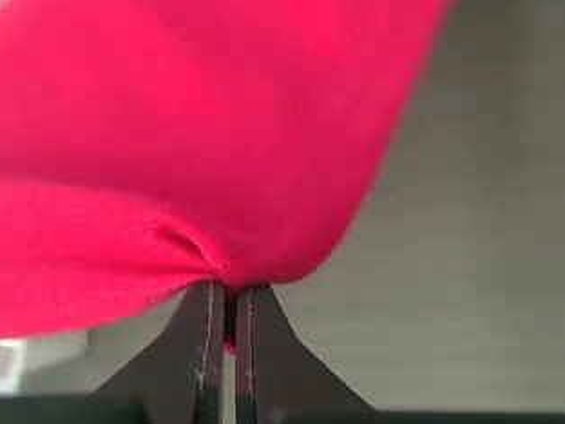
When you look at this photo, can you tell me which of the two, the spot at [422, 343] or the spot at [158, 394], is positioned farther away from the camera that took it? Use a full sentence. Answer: Comparing the spot at [158, 394] and the spot at [422, 343], the more distant object is the spot at [422, 343].
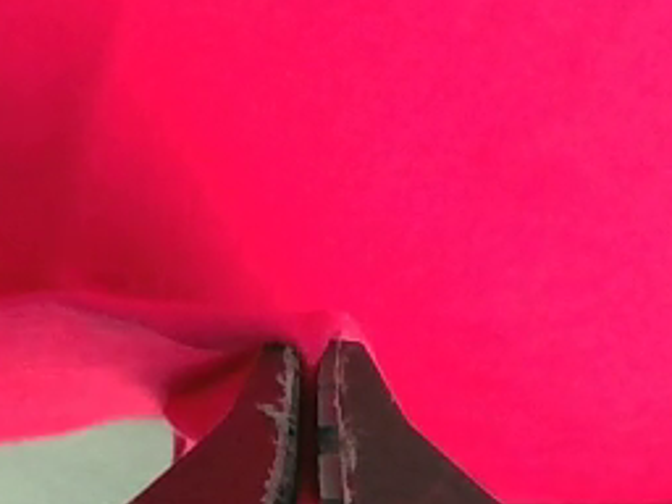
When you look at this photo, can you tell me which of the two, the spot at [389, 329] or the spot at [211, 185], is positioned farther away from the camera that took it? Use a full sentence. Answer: Comparing the spot at [211, 185] and the spot at [389, 329], the more distant object is the spot at [389, 329].
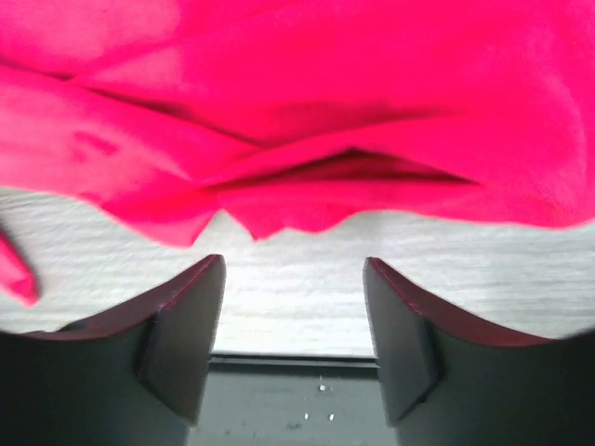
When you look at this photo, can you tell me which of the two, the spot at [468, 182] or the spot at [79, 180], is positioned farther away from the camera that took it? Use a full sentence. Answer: Comparing the spot at [79, 180] and the spot at [468, 182], the more distant object is the spot at [79, 180].
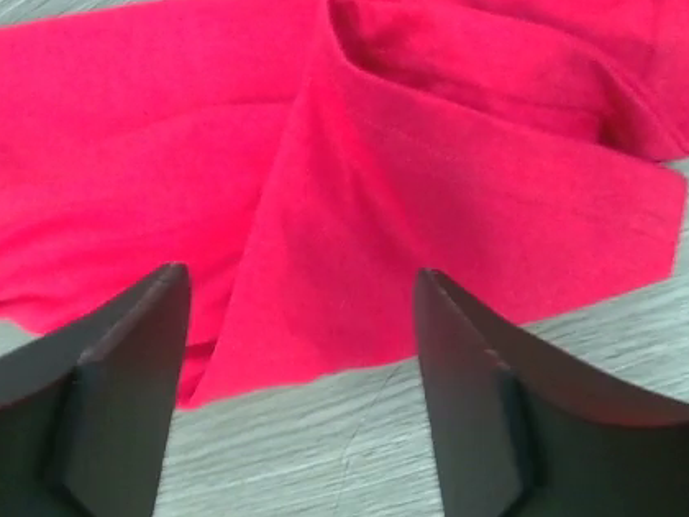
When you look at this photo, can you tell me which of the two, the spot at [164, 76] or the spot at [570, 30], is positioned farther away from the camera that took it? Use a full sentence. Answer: Comparing the spot at [570, 30] and the spot at [164, 76], the more distant object is the spot at [164, 76].
